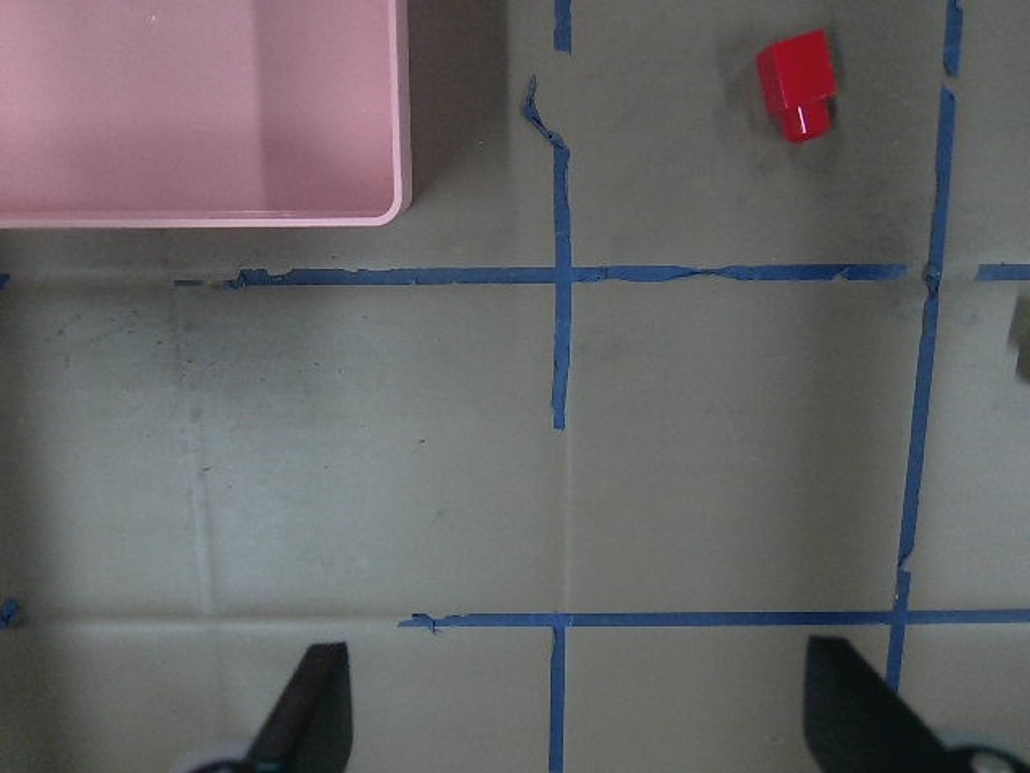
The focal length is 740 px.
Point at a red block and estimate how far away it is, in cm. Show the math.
Position in the image: (797, 84)
Opposite edges: (788, 39), (813, 138)
Size in pixels = sqrt((813 - 788)**2 + (138 - 39)**2) = 102 px
True size ~ 5.7 cm
Distance from the camera = focal length * true size / size in pixels = 740 * 5.7 / 102 = 41.4 cm
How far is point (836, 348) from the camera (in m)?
0.487
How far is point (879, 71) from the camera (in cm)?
45.5
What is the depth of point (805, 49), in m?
0.424
